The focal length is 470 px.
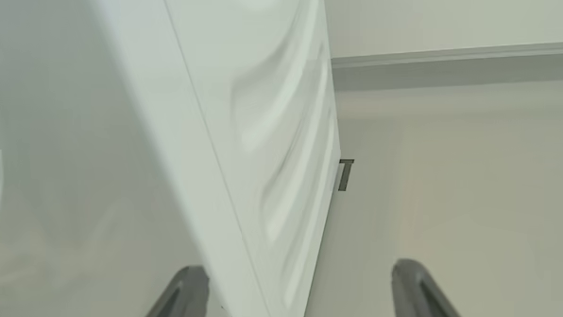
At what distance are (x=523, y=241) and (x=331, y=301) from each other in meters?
0.250

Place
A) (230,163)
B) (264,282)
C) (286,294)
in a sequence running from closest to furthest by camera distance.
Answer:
(230,163), (264,282), (286,294)

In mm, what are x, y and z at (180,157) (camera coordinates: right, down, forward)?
(-53, 0, 253)

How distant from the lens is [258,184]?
0.360 metres

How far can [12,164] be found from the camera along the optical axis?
0.264 meters

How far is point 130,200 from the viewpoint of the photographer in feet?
0.858

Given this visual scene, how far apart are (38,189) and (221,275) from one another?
0.387 feet

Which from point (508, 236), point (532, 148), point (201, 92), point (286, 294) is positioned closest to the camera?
point (201, 92)

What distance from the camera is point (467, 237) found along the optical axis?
0.588m

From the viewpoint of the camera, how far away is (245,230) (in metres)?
0.333

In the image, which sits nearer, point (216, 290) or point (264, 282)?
point (216, 290)

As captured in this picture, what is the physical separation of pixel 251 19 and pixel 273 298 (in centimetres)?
21.9

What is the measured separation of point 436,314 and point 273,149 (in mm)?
307

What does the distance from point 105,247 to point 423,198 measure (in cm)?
48.0

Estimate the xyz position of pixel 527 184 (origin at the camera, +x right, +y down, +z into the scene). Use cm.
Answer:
(34.1, 3.5, 64.6)

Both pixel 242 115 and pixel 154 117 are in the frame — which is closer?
pixel 154 117

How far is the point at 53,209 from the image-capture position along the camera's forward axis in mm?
283

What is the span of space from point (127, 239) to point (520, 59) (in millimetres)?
867

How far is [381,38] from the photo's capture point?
85.0cm

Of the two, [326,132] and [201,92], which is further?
[326,132]

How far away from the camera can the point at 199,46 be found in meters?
0.273

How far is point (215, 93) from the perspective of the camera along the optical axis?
0.291m

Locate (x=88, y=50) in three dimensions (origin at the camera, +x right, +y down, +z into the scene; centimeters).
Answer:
(-8.1, -4.5, 20.7)
